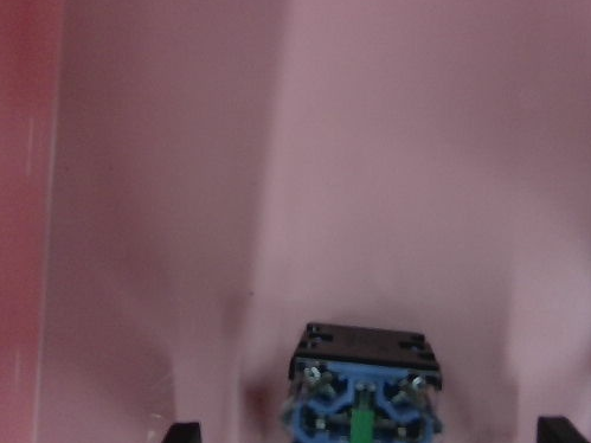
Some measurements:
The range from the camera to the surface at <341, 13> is 14.0 centimetres.
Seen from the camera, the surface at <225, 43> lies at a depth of 14.3 centimetres.
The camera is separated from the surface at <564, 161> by 13.9 centimetres.
